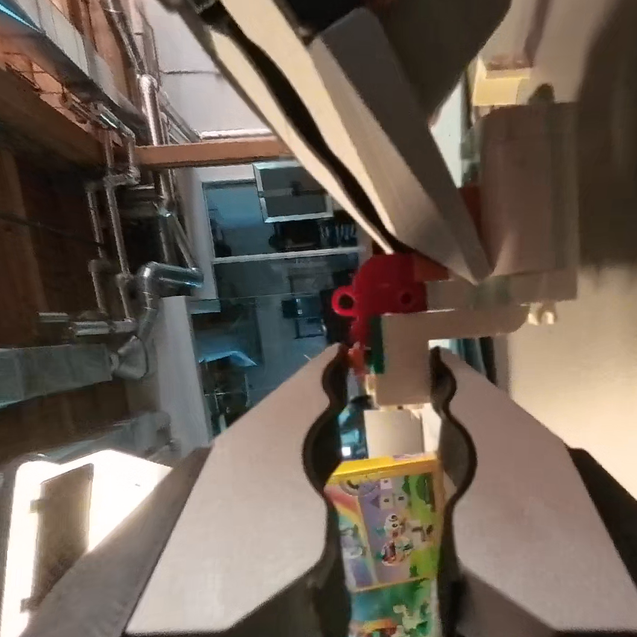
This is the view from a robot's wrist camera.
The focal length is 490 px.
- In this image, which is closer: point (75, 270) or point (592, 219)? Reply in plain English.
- Pretty sure it's point (592, 219).
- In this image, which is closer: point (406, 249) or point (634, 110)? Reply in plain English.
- Pretty sure it's point (634, 110).
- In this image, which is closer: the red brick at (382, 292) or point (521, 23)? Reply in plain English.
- Pretty sure it's the red brick at (382, 292).
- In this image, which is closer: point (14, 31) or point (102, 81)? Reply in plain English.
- Pretty sure it's point (14, 31).
